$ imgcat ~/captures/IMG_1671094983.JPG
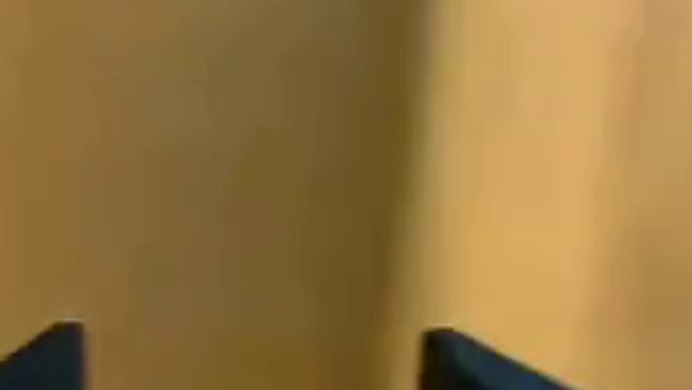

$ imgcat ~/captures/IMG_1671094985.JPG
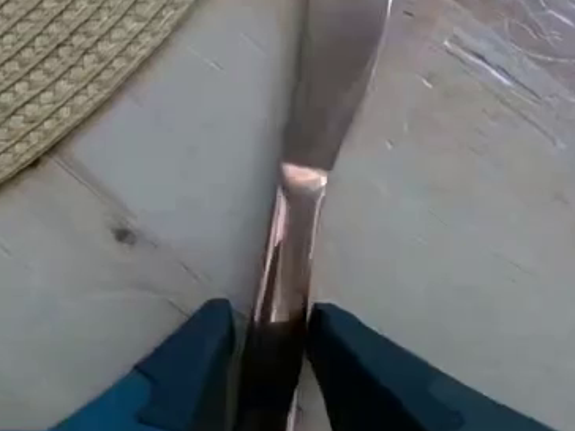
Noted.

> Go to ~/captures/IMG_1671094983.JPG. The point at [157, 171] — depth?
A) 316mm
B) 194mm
B
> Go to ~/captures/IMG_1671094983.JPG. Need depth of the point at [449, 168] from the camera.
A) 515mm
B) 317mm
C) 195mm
C
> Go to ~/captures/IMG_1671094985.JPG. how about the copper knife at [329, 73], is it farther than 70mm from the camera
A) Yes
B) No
A
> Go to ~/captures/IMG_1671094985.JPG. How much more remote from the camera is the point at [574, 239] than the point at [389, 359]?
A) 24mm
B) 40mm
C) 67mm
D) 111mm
B
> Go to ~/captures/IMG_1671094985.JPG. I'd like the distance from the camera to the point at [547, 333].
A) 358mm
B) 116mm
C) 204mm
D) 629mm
B
